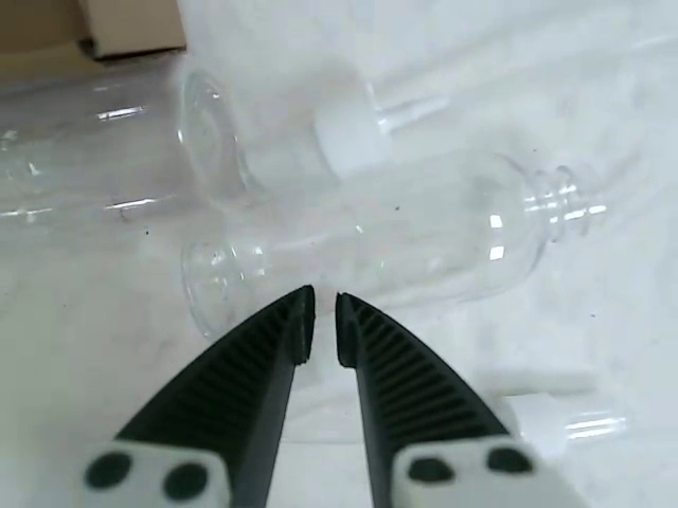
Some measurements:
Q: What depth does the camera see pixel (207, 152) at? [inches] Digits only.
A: 5.8
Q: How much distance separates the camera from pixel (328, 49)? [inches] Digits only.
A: 5.3
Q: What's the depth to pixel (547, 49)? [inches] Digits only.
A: 5.2
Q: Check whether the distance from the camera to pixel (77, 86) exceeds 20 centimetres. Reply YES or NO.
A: NO
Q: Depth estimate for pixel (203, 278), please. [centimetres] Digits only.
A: 16.4
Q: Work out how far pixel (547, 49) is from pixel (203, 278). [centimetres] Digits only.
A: 12.7
